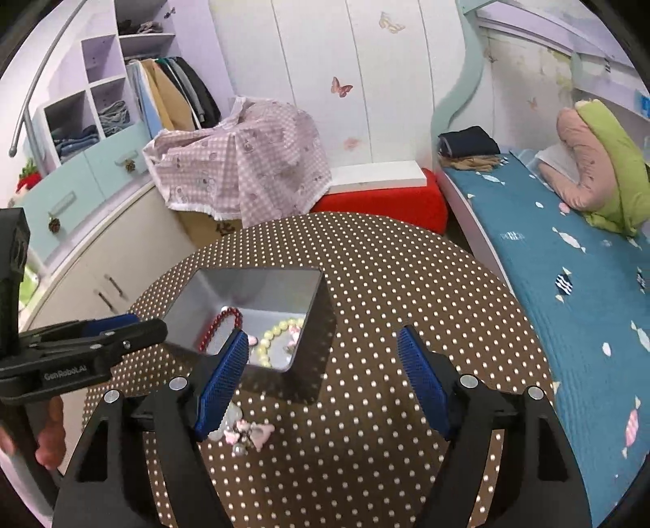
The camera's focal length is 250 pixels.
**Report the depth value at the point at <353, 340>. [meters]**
0.232 meters

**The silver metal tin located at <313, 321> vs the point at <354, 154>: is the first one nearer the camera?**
yes

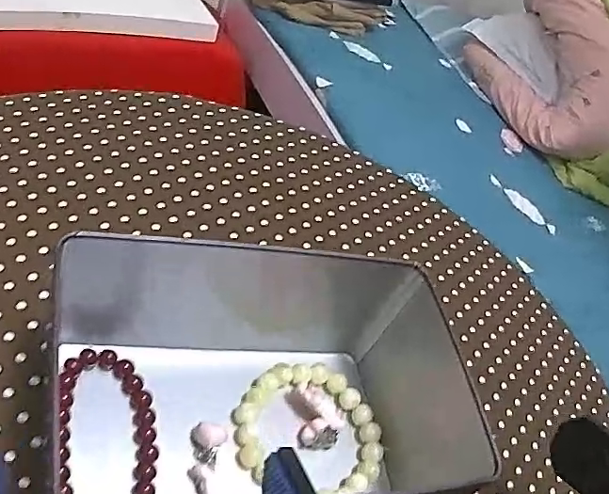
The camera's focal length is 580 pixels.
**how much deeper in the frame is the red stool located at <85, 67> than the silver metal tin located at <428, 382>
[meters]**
0.929 meters

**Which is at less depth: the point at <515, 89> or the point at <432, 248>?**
the point at <432, 248>

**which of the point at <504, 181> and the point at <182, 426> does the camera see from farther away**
the point at <504, 181>

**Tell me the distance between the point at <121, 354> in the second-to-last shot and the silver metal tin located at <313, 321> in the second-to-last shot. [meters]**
0.138 meters

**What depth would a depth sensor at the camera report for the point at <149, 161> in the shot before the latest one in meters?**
0.815 meters

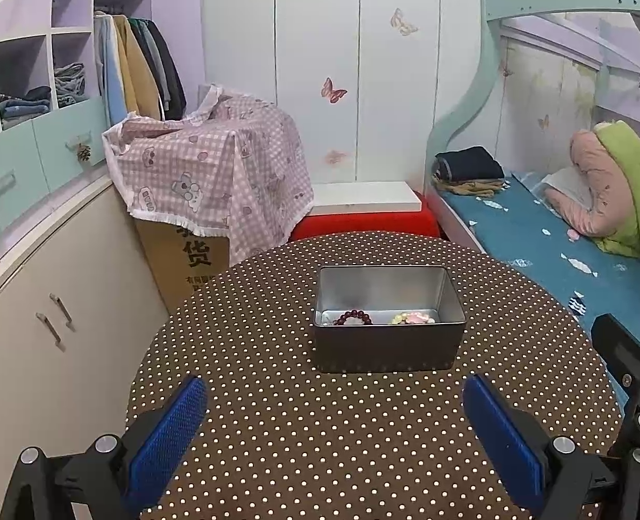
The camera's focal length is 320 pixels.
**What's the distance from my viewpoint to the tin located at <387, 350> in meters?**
0.293 meters

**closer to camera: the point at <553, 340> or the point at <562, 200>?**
the point at <553, 340>

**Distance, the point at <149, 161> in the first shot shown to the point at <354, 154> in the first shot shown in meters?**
1.149 meters

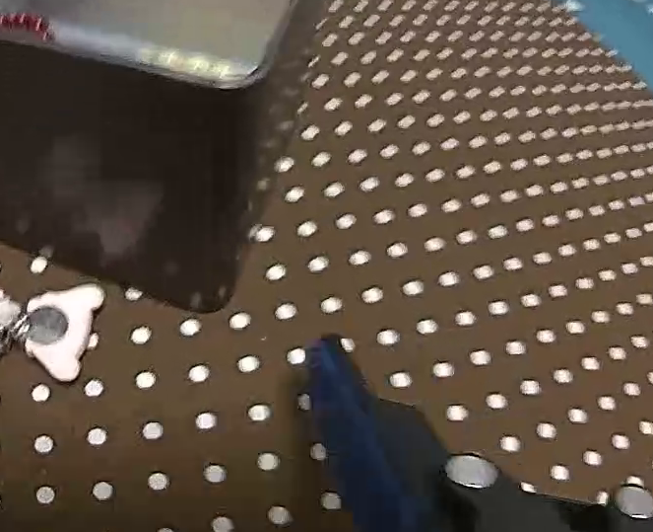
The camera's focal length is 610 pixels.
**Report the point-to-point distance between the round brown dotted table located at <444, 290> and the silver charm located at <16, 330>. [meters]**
0.111 meters

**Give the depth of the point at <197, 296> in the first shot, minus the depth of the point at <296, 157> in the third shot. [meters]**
-1.213 meters

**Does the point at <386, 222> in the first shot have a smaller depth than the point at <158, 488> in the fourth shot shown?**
no

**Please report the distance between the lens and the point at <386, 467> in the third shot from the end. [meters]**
0.243 meters

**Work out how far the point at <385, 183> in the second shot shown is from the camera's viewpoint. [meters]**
0.412 meters

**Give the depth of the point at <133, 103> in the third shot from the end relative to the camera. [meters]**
0.367 meters

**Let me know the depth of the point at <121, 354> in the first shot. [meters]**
0.114 meters

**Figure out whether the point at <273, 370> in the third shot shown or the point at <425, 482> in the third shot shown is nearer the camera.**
the point at <425, 482> in the third shot shown

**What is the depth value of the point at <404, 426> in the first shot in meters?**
0.159 meters

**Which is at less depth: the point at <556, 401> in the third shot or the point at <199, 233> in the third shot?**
the point at <556, 401> in the third shot

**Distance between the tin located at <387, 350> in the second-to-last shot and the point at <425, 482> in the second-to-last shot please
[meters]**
0.130 meters

